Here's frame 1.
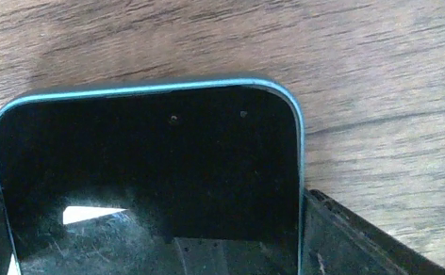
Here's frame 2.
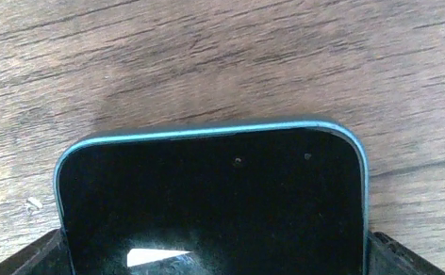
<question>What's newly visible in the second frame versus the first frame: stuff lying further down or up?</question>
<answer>up</answer>
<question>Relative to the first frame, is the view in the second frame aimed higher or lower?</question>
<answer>higher</answer>
